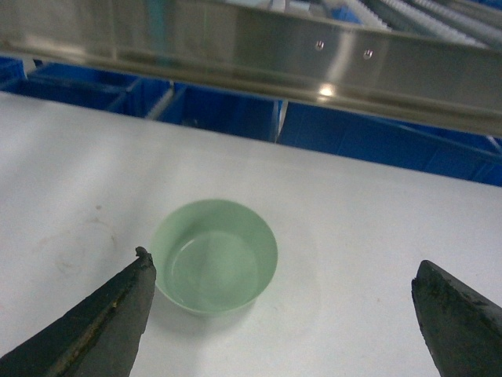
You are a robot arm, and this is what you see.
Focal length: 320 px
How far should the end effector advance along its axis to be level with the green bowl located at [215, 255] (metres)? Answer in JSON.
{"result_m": 0.186}
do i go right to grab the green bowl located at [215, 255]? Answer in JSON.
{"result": false}
